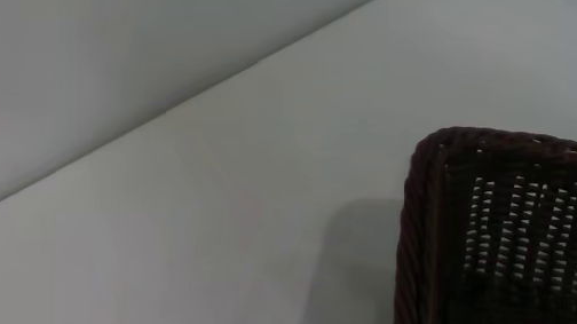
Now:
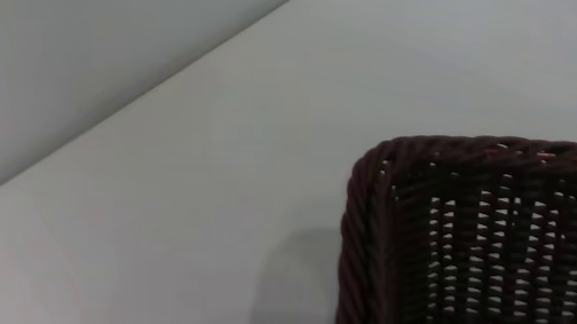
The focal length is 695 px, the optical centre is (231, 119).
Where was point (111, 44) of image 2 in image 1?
[213, 31]
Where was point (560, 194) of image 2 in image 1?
out of view
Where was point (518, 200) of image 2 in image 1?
[545, 186]
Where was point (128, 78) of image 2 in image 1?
[222, 61]
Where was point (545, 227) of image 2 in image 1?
[565, 210]
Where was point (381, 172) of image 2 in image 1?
[439, 152]
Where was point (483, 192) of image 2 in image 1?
[518, 177]
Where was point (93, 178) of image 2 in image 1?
[190, 141]
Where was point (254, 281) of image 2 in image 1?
[320, 235]
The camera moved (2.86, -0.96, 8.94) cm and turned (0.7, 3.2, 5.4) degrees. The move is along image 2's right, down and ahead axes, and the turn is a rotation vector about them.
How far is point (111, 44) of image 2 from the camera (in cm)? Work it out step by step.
Same point in image 1: (213, 31)
Lens distortion: small
With the camera's turn undone = (213, 31) rotated by (-0.7, -3.2, -5.4) degrees = (166, 43)
Disparity in x = 166 - 111 = 55 px
Pixels from centre = 166 - 231 = -65 px
Depth = (focal length * move right - pixels from centre * move ahead) / disparity = (695 * 2.86 - (-65) * 8.94) / 55 = (1987.7 - (-581.1)) / 55 = 2568.8 / 55 = 46.7 cm
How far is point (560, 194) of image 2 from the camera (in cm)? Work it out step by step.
Same point in image 1: out of view, so can't triangulate
Depth by eye ~ 33.0 cm
